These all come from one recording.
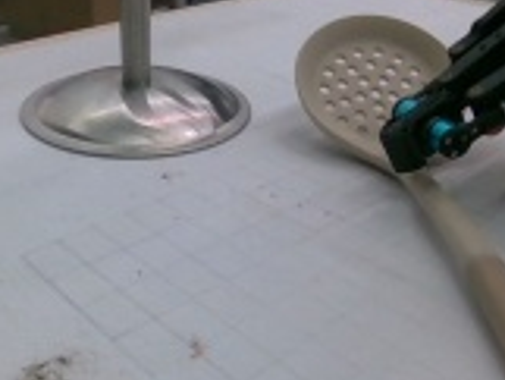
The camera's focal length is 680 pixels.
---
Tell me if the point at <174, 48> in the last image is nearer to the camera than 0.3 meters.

nope

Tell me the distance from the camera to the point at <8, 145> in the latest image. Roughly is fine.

0.39 meters

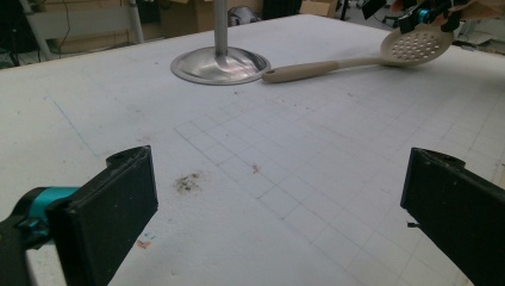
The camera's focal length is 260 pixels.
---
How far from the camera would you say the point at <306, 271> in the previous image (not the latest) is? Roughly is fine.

0.30 meters

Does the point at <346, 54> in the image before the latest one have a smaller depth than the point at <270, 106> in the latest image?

nope

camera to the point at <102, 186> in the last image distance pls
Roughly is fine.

0.06 meters

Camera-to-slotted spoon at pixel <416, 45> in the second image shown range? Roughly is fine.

0.41 meters

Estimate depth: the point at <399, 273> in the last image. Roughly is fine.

0.15 meters

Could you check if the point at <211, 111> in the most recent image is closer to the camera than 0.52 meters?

yep

